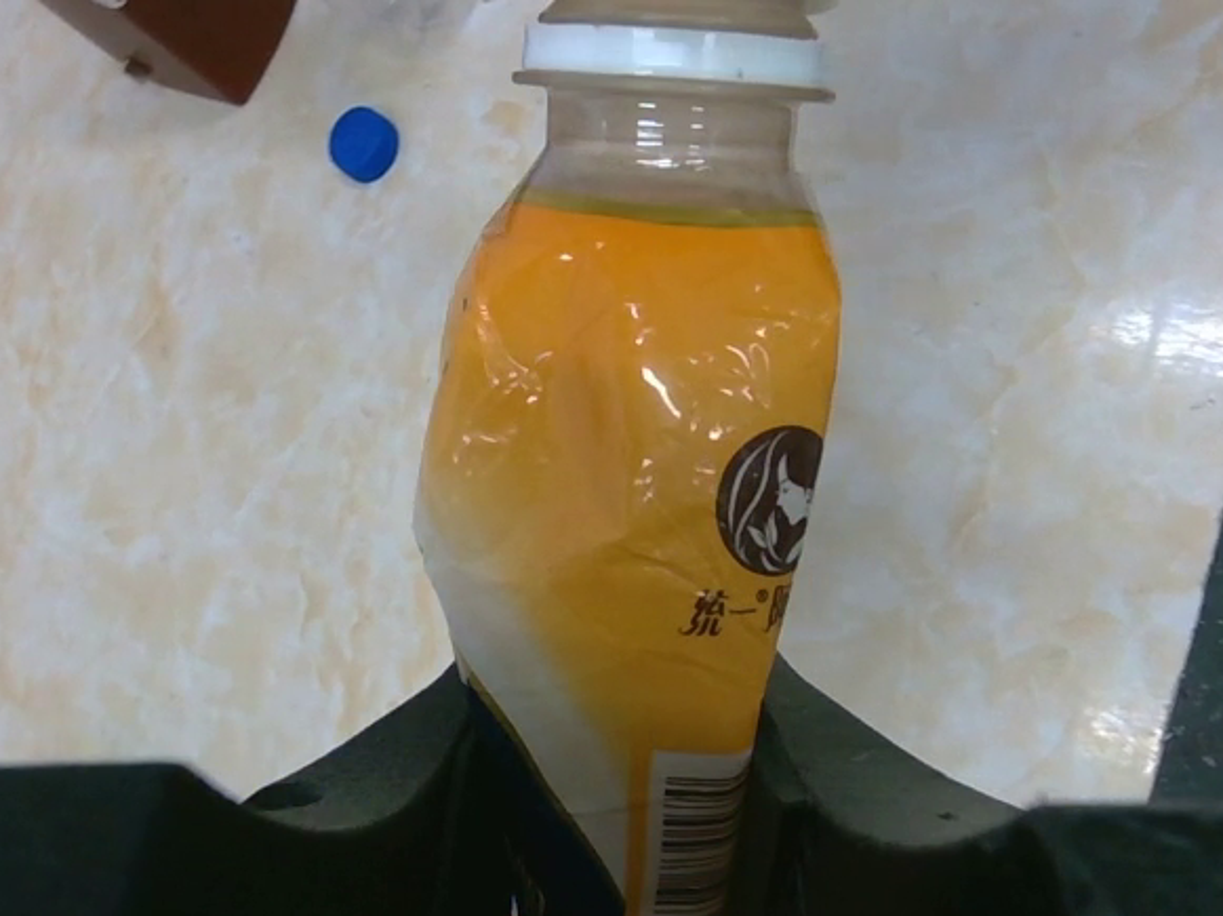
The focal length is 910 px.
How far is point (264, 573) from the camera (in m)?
0.39
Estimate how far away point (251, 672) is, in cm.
38.7
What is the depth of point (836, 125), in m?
0.31
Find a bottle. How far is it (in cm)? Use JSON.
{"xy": [628, 422], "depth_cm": 7.7}
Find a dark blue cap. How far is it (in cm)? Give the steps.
Pixel: (367, 142)
Opposite edges: (336, 126), (392, 163)
Size in the image = √((392 − 336)² + (163 − 126)²) = 67 px
True size ≈ 2.9 cm
Distance from the camera = focal length × true size / size in the image = 910 × 2.9 / 67 = 39.4 cm
